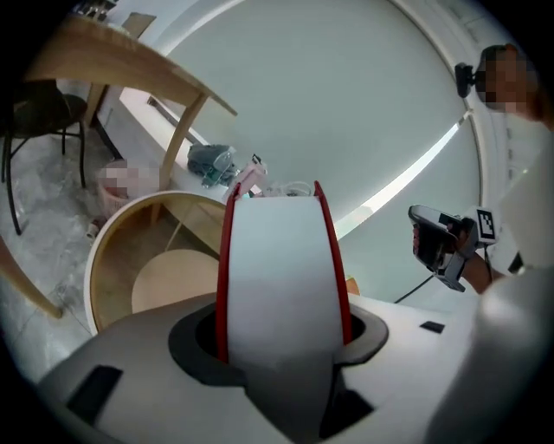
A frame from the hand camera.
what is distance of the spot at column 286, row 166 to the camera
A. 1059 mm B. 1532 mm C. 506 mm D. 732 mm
D
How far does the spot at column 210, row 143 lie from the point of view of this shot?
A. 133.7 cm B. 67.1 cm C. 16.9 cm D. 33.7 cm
B
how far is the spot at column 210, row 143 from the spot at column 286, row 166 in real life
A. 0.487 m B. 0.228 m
A
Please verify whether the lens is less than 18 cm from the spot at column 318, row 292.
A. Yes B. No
A
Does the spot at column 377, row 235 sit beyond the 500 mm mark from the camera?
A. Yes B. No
A
